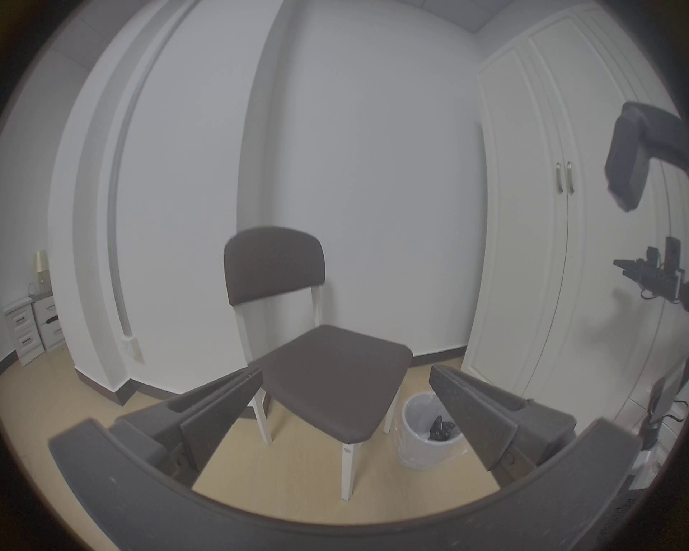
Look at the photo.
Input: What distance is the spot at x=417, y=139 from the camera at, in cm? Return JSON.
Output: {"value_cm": 79.6}
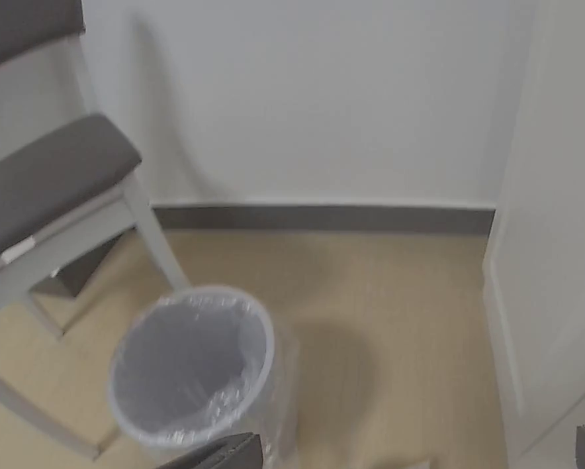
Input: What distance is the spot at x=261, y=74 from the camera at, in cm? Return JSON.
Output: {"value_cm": 72.1}
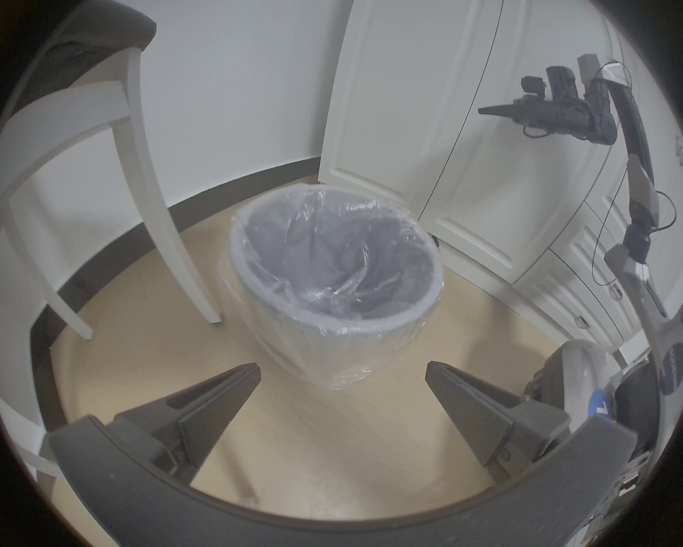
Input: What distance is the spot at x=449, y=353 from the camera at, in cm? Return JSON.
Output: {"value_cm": 38.3}
